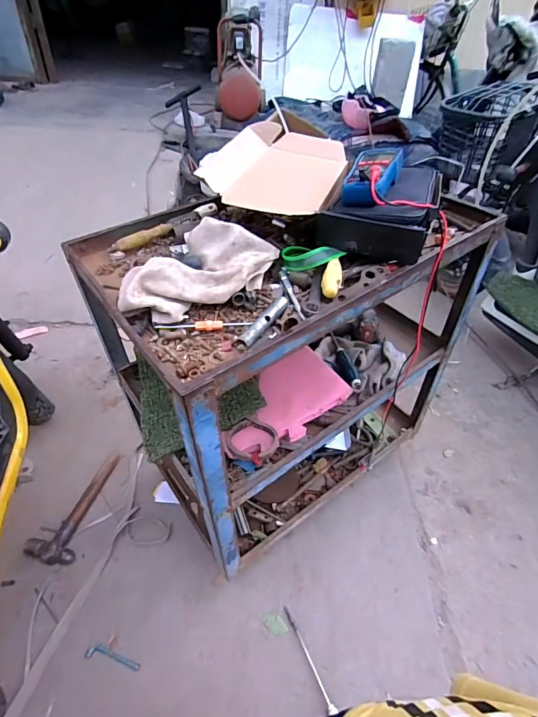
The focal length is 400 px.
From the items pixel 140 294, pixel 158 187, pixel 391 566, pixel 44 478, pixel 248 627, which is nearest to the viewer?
pixel 140 294

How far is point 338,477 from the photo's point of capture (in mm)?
1029

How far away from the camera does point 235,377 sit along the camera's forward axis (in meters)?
0.477

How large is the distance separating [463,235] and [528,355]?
0.864m

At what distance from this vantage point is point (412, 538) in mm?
1019

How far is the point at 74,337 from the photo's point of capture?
5.021ft

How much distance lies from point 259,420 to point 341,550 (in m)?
0.478

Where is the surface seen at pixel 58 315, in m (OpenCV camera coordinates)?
(-0.826, -0.167, 1.584)

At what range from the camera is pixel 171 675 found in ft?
2.679

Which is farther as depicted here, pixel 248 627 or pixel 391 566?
pixel 391 566

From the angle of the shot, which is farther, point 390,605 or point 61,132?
point 61,132

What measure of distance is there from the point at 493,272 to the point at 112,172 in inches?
68.64

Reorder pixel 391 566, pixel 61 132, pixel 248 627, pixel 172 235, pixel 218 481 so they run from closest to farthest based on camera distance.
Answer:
1. pixel 218 481
2. pixel 172 235
3. pixel 248 627
4. pixel 391 566
5. pixel 61 132

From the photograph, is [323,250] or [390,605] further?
[390,605]

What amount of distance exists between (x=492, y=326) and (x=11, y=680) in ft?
5.282

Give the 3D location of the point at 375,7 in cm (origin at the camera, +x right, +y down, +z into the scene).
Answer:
(56.8, -187.2, 215.4)

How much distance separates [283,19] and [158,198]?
137.4 cm

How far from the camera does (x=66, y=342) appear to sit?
1.516 metres

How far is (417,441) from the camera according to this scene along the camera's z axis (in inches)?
48.14

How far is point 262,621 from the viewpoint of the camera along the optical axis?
0.882 m

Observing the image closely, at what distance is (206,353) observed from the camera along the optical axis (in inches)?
20.79

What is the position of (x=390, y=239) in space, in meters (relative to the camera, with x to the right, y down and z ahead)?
(0.176, -0.172, 0.585)

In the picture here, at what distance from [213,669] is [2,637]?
17.35 inches
